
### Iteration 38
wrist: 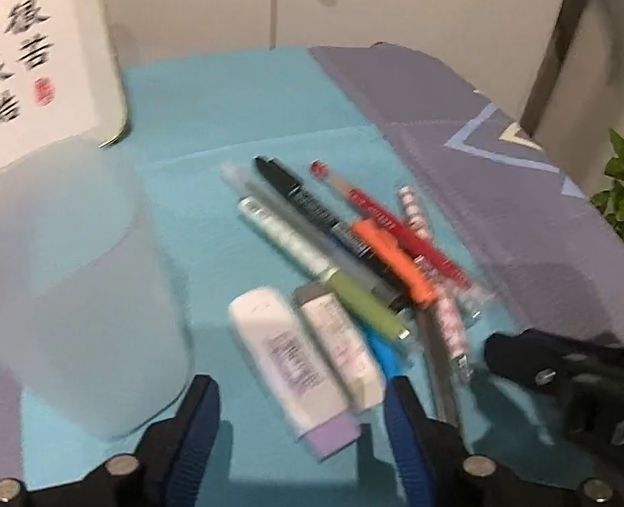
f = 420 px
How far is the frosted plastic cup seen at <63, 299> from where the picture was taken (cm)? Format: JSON {"result_cm": 8.7}
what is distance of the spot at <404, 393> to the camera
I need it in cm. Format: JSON {"result_cm": 10.5}
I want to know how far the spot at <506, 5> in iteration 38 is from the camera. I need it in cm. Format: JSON {"result_cm": 58.6}
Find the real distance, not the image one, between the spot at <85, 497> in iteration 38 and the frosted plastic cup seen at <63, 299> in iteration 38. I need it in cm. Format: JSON {"result_cm": 4.8}

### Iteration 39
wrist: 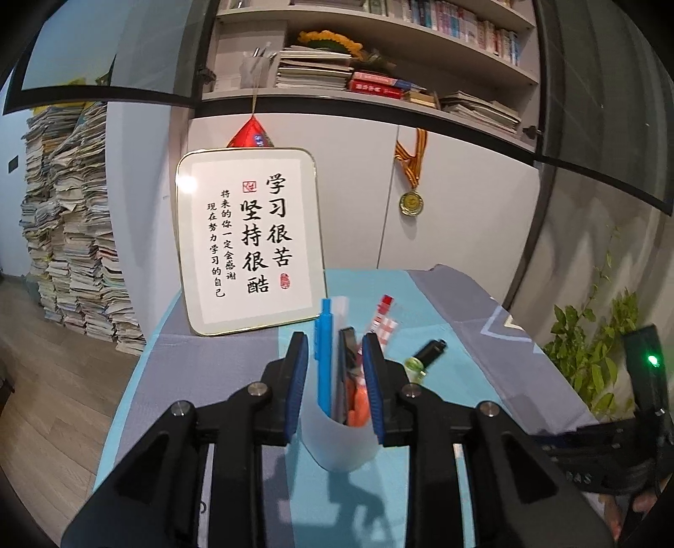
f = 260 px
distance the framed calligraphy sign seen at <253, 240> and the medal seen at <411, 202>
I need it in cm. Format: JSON {"result_cm": 45.1}
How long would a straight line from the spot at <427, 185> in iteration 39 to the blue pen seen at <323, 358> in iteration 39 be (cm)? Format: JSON {"result_cm": 59.2}
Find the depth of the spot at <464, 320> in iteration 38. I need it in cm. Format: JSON {"result_cm": 20.1}
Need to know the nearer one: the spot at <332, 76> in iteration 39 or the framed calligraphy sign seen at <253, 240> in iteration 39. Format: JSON {"result": "framed calligraphy sign seen at <253, 240> in iteration 39"}
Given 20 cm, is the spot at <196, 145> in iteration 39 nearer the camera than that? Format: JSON {"result": false}
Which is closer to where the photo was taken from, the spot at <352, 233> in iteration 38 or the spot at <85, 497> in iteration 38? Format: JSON {"result": "spot at <85, 497> in iteration 38"}
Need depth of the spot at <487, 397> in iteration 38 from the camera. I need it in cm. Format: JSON {"result_cm": 17.3}
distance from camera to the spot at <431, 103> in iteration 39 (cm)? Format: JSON {"result_cm": 58.5}
